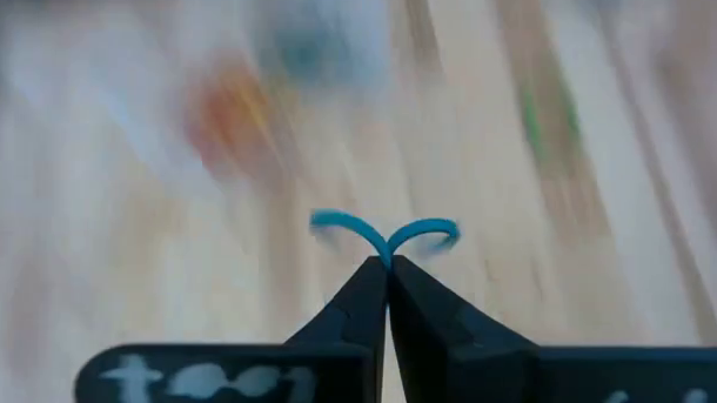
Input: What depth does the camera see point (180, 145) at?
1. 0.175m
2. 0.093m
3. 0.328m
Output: 3
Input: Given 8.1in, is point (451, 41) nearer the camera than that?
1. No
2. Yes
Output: 1
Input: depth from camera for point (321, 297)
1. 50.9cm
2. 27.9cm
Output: 2
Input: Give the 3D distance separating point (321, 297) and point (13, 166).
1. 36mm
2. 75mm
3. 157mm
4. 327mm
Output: 4
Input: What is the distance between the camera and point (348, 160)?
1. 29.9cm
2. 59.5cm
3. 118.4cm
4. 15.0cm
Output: 1
